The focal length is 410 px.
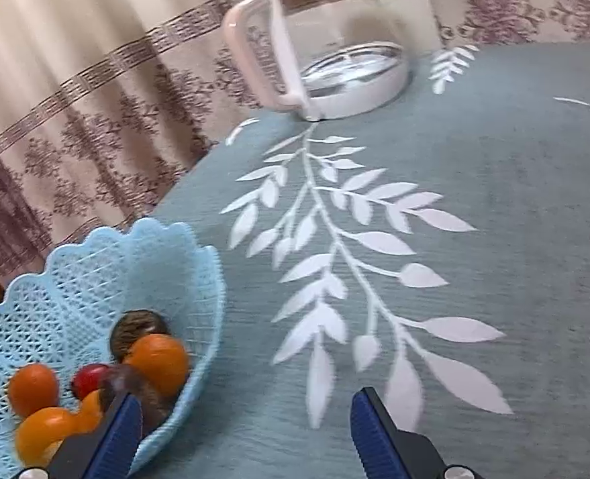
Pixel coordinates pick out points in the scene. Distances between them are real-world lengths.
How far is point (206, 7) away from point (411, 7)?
0.318 meters

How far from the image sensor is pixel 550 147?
0.267 meters

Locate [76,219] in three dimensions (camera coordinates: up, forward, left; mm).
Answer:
(76, 1159, 675)

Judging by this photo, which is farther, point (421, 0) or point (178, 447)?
point (421, 0)

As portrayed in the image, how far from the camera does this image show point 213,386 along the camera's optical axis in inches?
8.46

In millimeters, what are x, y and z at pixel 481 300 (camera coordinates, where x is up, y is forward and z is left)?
(-29, 197, -97)

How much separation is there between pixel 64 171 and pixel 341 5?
1.026 metres

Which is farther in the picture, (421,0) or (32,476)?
(421,0)

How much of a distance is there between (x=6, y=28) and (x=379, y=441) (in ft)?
3.705

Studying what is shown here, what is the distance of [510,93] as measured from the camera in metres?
0.349

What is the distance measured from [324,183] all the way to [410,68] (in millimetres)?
259

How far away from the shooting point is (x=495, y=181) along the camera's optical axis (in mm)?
263

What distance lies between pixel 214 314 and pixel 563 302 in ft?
0.585

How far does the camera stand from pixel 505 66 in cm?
39.9

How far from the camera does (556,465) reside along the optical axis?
4.74 inches

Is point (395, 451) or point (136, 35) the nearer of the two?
point (395, 451)

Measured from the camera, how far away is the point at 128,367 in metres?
0.175

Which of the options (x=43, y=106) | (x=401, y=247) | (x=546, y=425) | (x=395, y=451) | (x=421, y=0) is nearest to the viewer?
(x=395, y=451)

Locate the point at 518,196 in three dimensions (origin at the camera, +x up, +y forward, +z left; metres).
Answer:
(0.032, 0.244, -0.148)

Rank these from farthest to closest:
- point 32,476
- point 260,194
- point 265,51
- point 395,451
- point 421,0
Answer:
point 421,0, point 265,51, point 260,194, point 395,451, point 32,476

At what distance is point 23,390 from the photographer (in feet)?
0.678

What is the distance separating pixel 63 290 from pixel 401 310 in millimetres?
247

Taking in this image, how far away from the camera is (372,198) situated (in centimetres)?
29.8
